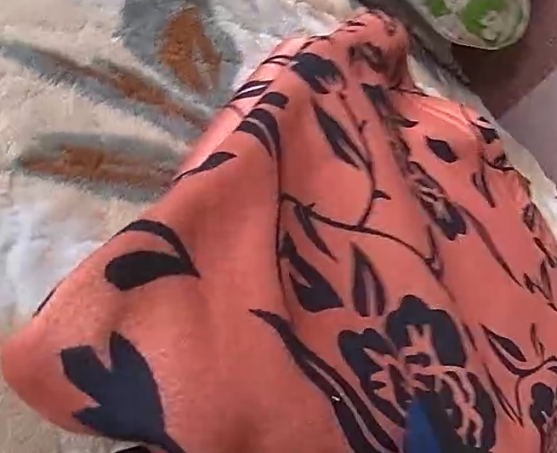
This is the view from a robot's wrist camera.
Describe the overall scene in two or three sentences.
A coral-orange piece of fabric with a dark floral print lies bunched up across most of the view. Beneath it is a fluffy cream-coloured covering with grey and brown leaf-like shapes. Part of a white item with green patches shows at the top right.

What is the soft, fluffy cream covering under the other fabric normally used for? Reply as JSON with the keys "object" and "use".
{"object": "fluffy cream covering", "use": "providing warmth and a soft surface to lie or sit on"}

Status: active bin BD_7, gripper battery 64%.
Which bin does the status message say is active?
The active bin is BD_7.

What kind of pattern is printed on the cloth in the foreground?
Dark flowers and leaves

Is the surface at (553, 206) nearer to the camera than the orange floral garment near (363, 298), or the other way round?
The orange floral garment near (363, 298).

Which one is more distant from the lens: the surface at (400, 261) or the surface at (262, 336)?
The surface at (400, 261).

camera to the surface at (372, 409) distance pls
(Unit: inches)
4.9 in.

